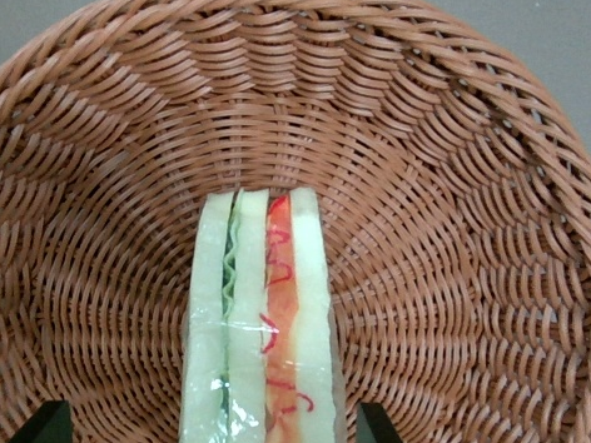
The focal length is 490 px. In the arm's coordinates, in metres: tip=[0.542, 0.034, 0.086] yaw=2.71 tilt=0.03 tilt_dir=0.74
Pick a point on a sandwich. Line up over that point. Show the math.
Sandwich: at (257, 373)
Spot straight below the gripper: (217, 409)
Gap right in the image ≈ 0.013 m
Gap up in the image ≈ 0.013 m
Image right, in the arm's axes = (cos(yaw), sin(yaw)) = (cos(2.71), sin(2.71)) = (-0.908, 0.418)
Image up, in the arm's axes = (-sin(yaw), cos(yaw)) = (-0.418, -0.908)
Move = gap right × image right + gap up × image up = 0.013 × (-0.908, 0.418) + 0.013 × (-0.418, -0.908) = (-0.017, -0.006) m
Goal = tip + move = (0.542, 0.034) + (-0.017, -0.006) = (0.525, 0.028) m
Distance to move = √((-0.017)² + (-0.006)²) = 0.018 m
Lined up to begin with (within 0.02 m)? 0.018 < 0.02, so yes
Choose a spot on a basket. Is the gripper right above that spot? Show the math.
Basket: at (36, 197)
Spot straight below the gripper: (217, 409)
Gap right in the image ≈ -0.084 m
Gap up in the image ≈ 0.067 m
Image right, in the arm's axes = (cos(yaw), sin(yaw)) = (cos(2.71), sin(2.71)) = (-0.908, 0.418)
Image up, in the arm's axes = (-sin(yaw), cos(yaw)) = (-0.418, -0.908)
Move = gap right × image right + gap up × image up = -0.084 × (-0.908, 0.418) + 0.067 × (-0.418, -0.908) = (0.048, -0.096) m
Goal = tip + move = (0.542, 0.034) + (0.048, -0.096) = (0.590, -0.062) m
Distance to move = √(0.048² + (-0.096)²) = 0.107 m
Lined up (within 0.02 m)? 0.107 ≥ 0.02, so no
